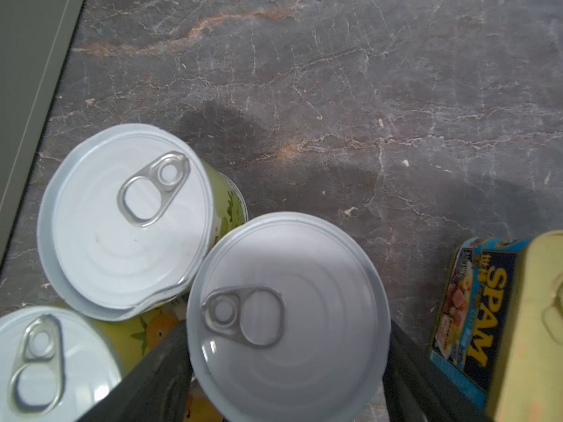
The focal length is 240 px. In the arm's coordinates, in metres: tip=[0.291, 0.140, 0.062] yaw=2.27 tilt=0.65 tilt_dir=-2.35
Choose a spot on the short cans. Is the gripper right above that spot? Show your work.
Short cans: at (289, 291)
Spot straight below the gripper: (283, 336)
Gap right in the picture ≈ 0.003 m
Gap up in the picture ≈ 0.019 m
Picture right, in the arm's axes = (cos(yaw), sin(yaw)) = (cos(2.27), sin(2.27)) = (-0.644, 0.765)
Picture up, in the arm's axes = (-sin(yaw), cos(yaw)) = (-0.765, -0.644)
Move = gap right × picture right + gap up × picture up = 0.003 × (-0.644, 0.765) + 0.019 × (-0.765, -0.644) = (-0.016, -0.010) m
Goal = tip + move = (0.291, 0.140) + (-0.016, -0.010) = (0.275, 0.130) m
Distance to move = √((-0.016)² + (-0.010)²) = 0.019 m
Lined up (within 0.02 m)? 0.019 < 0.02, so yes
